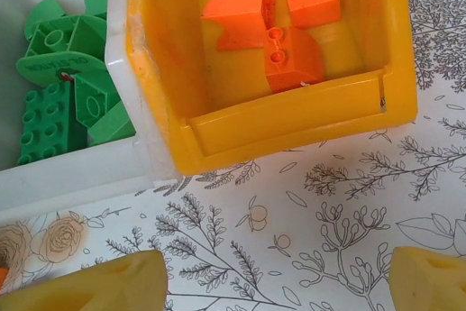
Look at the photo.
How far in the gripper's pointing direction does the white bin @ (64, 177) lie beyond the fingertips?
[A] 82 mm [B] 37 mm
A
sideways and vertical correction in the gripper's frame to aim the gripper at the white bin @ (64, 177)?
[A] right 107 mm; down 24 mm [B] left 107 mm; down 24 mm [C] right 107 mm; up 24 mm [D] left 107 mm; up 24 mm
B
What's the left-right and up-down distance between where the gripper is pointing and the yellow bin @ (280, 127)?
Right 3 mm; up 3 mm.
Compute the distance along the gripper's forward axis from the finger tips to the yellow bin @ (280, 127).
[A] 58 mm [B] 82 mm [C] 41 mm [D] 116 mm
B
